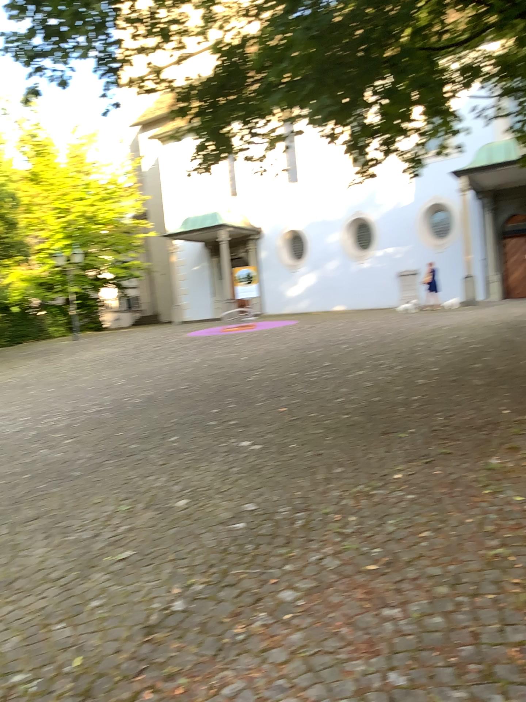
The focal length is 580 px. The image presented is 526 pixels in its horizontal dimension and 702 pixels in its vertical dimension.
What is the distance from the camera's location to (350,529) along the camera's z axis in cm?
312

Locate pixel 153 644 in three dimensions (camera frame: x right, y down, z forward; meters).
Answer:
(-0.43, 1.19, 2.30)

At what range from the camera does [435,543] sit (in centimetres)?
282

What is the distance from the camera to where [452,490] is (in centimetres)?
347

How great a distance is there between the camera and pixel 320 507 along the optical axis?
11.5ft

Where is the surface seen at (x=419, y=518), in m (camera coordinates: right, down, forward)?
(0.85, 0.94, 3.14)

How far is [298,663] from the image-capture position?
2080 millimetres

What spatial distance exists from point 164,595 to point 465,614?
4.31ft

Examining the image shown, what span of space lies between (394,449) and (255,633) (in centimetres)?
250

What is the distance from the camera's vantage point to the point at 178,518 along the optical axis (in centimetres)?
362

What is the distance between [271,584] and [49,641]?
3.18ft

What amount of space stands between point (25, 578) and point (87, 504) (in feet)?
3.38

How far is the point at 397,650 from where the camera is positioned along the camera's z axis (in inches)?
81.6

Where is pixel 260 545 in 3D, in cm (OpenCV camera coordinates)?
(-1, 107, 307)

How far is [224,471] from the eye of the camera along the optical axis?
448 centimetres

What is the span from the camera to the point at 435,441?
4.61m
